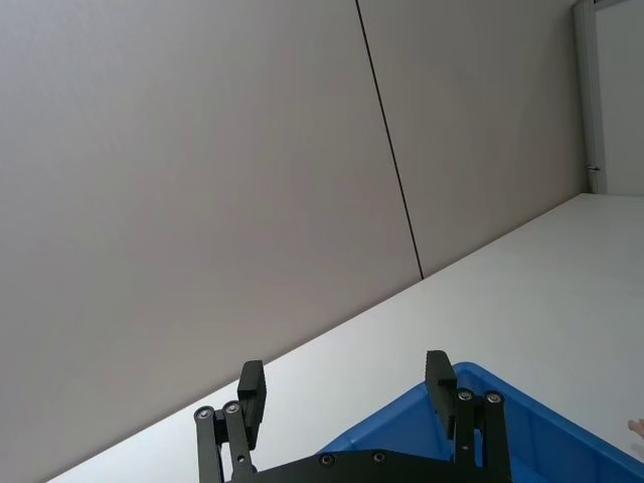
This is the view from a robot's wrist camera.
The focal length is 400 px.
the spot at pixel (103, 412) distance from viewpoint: 18.6 inches
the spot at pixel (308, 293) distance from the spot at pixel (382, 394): 7.5 inches
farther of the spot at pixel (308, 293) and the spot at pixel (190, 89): The spot at pixel (308, 293)
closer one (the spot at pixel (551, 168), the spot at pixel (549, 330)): The spot at pixel (549, 330)
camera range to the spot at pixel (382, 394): 17.1 inches
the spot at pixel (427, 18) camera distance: 23.3 inches
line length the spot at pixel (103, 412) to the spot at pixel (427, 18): 27.3 inches
